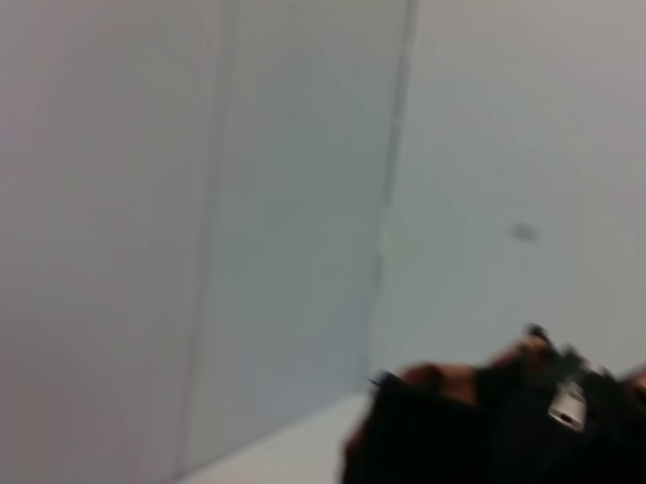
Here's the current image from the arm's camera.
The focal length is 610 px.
point [474, 121] camera distance (centimeters) ... 86.4
point [301, 299] camera distance (centimeters) ... 77.2
point [514, 213] camera distance (centimeters) ... 84.2
point [378, 197] camera distance (centimeters) ... 91.3
point [249, 31] camera distance (centimeters) ... 60.7
point [586, 91] camera distance (centimeters) ... 79.3
point [473, 208] camera distance (centimeters) ... 86.8
point [249, 31]–point [586, 91] distance (centimeters) ... 45.1
